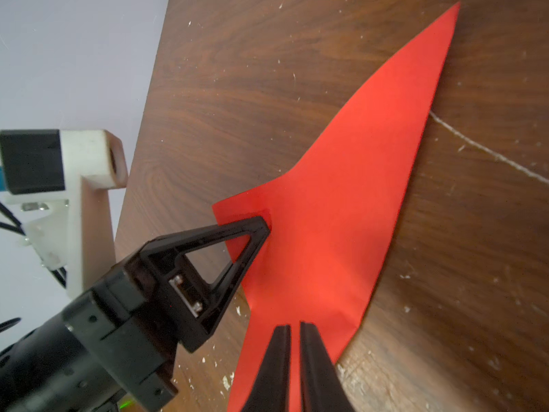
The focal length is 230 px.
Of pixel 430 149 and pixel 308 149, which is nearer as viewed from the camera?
pixel 430 149

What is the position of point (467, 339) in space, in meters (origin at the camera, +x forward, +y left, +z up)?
(0.091, -0.080, -0.052)

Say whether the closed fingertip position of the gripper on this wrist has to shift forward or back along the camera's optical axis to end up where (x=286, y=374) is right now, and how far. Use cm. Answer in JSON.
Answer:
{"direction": "back", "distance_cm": 2.6}

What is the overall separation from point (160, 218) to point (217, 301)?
245 mm

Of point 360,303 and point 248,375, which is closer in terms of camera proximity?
point 360,303

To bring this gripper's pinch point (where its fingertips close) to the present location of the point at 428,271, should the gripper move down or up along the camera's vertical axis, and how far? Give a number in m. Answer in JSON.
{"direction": "up", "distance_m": 0.023}

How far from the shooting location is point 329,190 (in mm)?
144

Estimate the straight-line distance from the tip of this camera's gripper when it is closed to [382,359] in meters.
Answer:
0.057

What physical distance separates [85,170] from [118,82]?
48.9 centimetres

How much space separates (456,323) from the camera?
0.095 meters

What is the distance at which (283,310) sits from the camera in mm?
161

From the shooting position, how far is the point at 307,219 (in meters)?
0.154

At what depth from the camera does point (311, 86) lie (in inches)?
6.80

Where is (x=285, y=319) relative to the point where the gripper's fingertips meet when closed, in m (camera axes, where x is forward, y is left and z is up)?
(0.065, -0.003, -0.022)

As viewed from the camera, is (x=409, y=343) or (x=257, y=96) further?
(x=257, y=96)

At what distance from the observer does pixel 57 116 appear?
1.521 feet

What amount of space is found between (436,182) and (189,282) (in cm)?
14.9

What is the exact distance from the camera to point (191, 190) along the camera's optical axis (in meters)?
0.292

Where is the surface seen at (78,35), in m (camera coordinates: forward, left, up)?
(0.450, 0.365, 0.297)

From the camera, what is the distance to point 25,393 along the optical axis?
0.118 metres

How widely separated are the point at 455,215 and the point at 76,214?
0.614ft

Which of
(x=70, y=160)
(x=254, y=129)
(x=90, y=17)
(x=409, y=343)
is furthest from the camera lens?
(x=90, y=17)

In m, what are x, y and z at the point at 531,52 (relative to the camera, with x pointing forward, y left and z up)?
(0.089, -0.105, 0.059)

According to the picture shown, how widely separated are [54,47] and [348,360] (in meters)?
0.639

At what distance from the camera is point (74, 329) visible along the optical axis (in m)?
0.103

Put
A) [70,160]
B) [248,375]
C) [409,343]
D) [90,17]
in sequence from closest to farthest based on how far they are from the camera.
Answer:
[409,343] → [70,160] → [248,375] → [90,17]

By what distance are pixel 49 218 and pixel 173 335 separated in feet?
0.300
